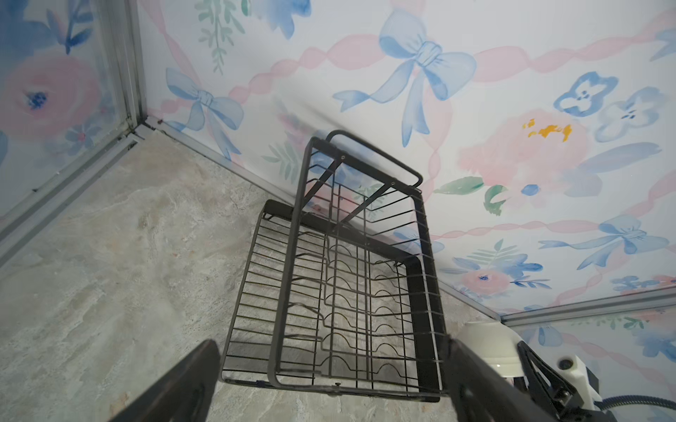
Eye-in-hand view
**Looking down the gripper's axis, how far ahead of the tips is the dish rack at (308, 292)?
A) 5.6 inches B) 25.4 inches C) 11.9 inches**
C)

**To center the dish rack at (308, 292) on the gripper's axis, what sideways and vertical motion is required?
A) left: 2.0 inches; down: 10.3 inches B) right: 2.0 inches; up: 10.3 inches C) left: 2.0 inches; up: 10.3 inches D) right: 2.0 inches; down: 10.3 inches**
A)

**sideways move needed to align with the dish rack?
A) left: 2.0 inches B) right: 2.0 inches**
A)

